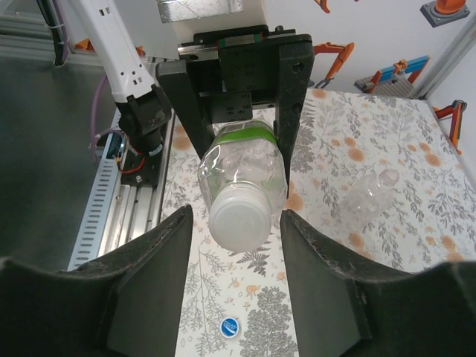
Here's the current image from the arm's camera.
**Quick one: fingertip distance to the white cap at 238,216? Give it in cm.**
Approximately 0.3 cm.

